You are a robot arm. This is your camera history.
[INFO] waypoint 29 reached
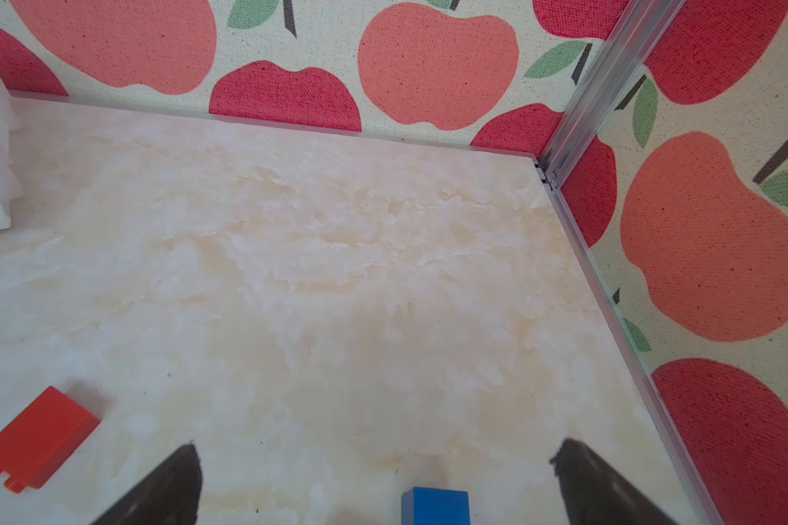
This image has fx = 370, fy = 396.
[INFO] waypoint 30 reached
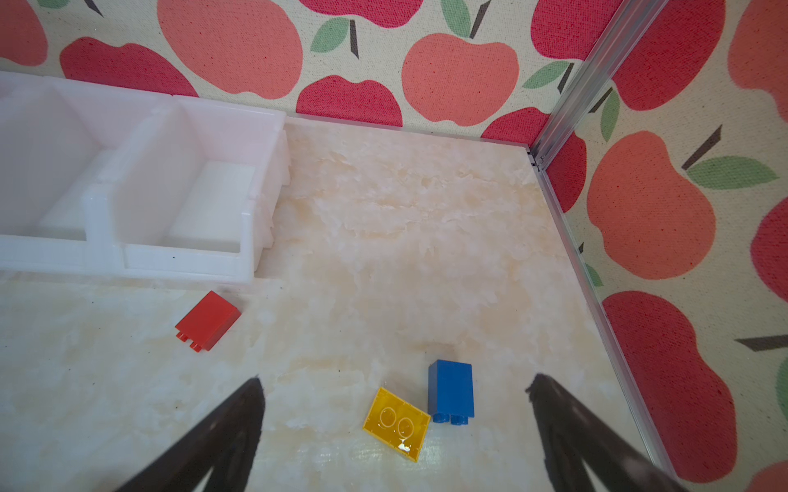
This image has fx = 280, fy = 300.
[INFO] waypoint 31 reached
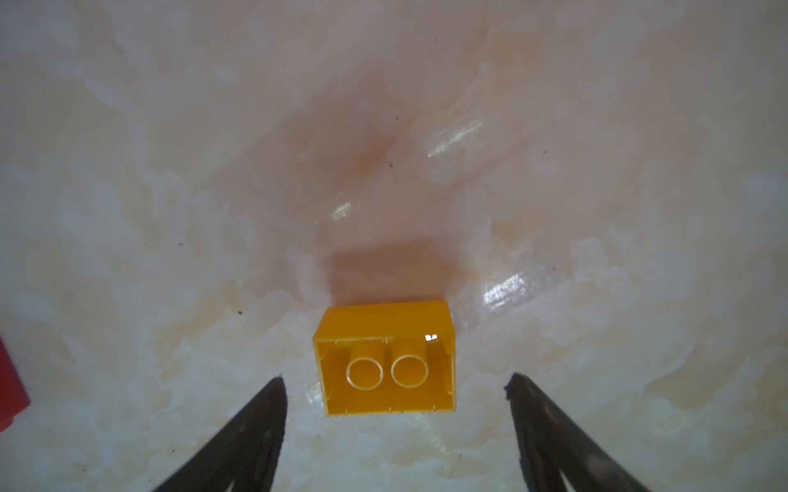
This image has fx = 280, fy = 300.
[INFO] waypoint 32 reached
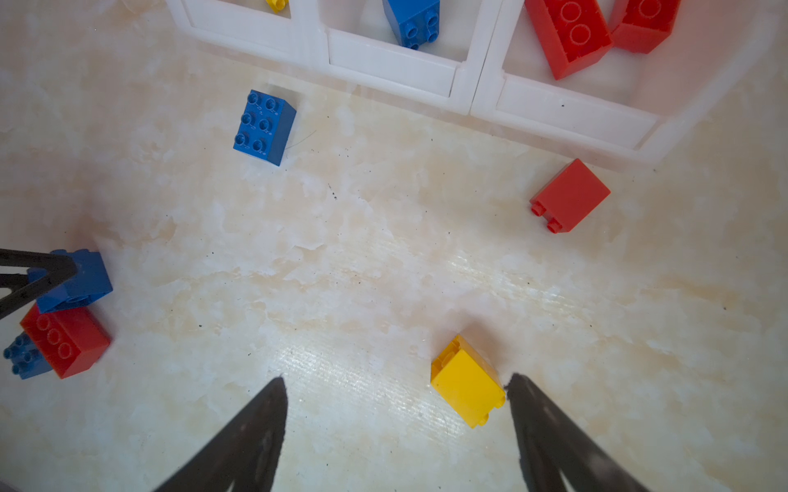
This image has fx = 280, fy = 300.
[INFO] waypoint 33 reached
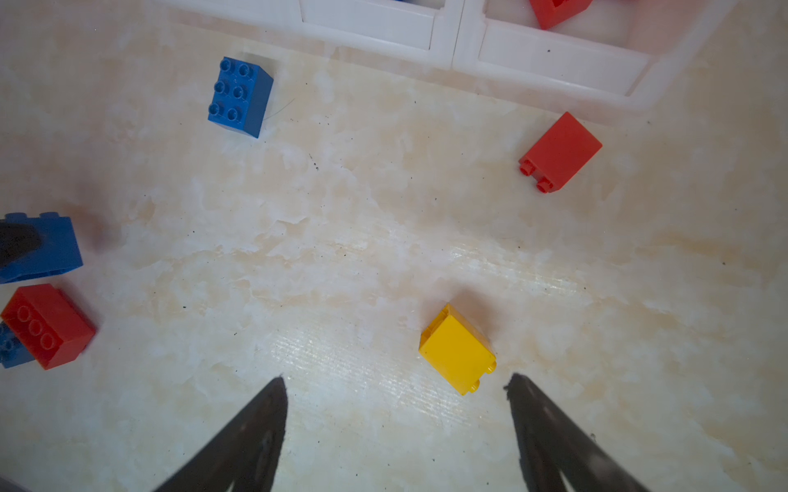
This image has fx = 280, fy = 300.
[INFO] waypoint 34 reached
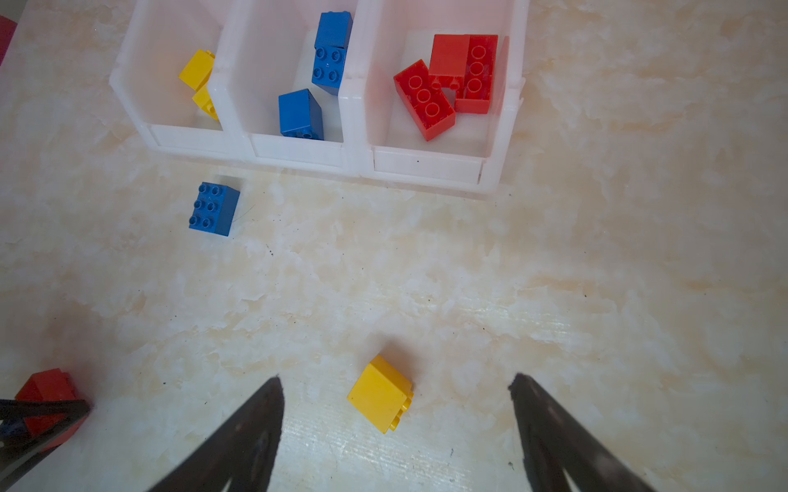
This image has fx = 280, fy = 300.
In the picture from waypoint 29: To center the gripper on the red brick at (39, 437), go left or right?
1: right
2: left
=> 2
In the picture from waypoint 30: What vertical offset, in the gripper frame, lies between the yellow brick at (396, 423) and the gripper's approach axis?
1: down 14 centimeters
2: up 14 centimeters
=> 1
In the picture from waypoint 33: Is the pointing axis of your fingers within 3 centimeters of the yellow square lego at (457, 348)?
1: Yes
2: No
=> 2
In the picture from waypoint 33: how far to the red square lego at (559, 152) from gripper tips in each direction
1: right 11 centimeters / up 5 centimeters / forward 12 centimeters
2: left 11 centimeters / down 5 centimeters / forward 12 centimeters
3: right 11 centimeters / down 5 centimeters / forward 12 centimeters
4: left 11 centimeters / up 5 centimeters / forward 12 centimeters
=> 1
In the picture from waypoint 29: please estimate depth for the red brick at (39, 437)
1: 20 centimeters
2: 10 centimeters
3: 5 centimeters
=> 1
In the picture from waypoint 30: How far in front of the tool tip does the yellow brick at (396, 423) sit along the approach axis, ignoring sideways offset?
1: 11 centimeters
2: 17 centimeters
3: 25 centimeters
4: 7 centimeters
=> 4
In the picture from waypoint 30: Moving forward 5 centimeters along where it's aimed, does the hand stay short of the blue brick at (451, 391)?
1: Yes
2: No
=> 1
